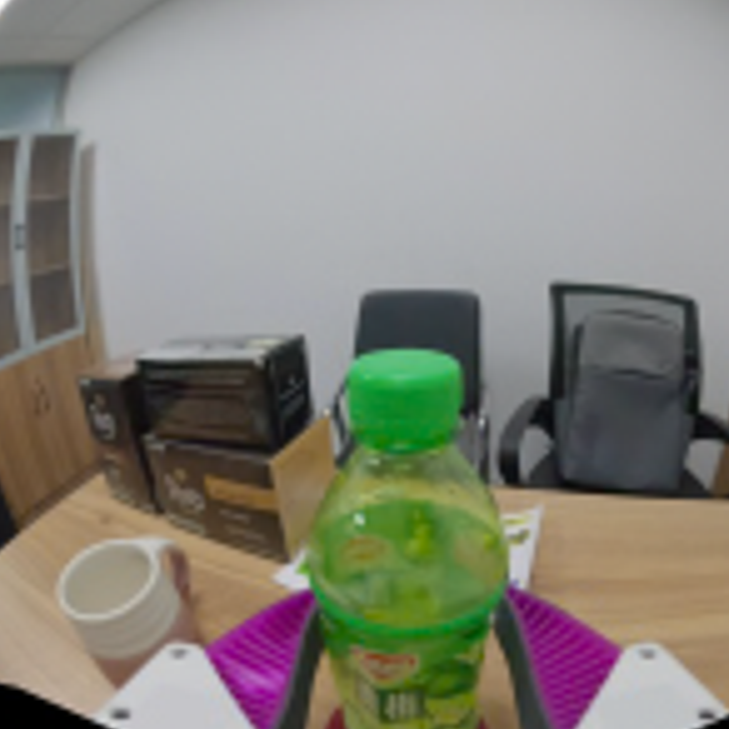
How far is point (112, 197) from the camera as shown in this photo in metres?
1.817

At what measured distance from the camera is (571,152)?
1.160 meters

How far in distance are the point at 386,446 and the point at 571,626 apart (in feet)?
0.245

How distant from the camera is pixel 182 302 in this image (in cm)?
181.6

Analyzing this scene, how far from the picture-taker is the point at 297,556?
1.072 feet

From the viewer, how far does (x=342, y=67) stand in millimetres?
1317

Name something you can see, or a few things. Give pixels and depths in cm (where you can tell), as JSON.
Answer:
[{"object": "wooden table", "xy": [721, 576], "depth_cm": 22.7}, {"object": "white cup", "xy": [122, 601]}, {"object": "green bottle", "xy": [411, 586], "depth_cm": 9.3}]

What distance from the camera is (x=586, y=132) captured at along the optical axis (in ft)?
3.676

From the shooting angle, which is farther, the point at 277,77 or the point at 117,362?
the point at 277,77

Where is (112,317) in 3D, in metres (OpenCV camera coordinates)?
(-1.327, -0.285, 2.005)

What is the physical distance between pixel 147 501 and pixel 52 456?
198.6 centimetres

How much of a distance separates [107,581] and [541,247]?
1392 mm

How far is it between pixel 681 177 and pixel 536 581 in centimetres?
141.7

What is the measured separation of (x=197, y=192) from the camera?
1.647 m

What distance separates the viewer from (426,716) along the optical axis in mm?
111

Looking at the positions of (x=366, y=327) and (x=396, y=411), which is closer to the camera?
(x=396, y=411)

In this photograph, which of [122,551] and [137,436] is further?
[137,436]

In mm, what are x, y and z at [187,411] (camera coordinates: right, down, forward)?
(-138, 33, 318)
